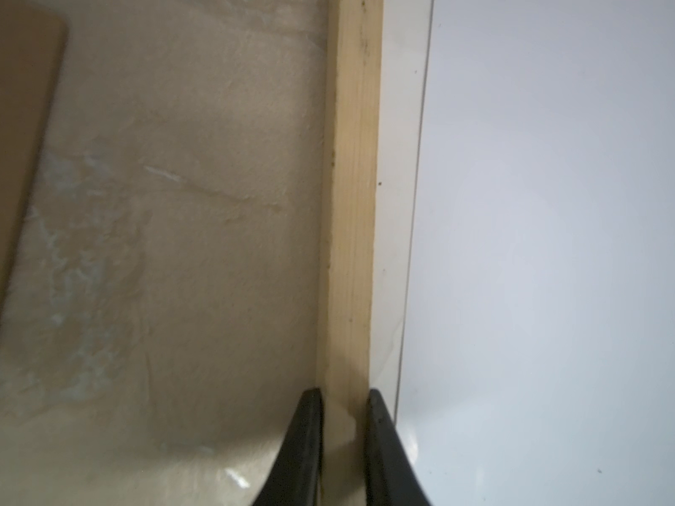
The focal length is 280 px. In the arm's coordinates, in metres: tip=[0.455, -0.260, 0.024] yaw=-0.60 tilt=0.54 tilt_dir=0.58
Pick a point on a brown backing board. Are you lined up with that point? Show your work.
Brown backing board: at (8, 37)
Where the gripper would land: (332, 393)
Offset right in the image ≈ -0.095 m
Offset up in the image ≈ 0.107 m
Image right, in the arm's axes = (cos(yaw), sin(yaw)) = (cos(-0.60), sin(-0.60)) = (0.825, -0.565)
Image up, in the arm's axes = (-sin(yaw), cos(yaw)) = (0.565, 0.825)
Move = offset right × image right + offset up × image up = -0.095 × (0.825, -0.565) + 0.107 × (0.565, 0.825) = (-0.018, 0.142) m
Target = tip + move = (0.455, -0.260) + (-0.018, 0.142) = (0.437, -0.118) m
Length of the move = √((-0.018)² + 0.142²) = 0.143 m
Lined up (within 0.02 m)? 0.143 ≥ 0.02, so no
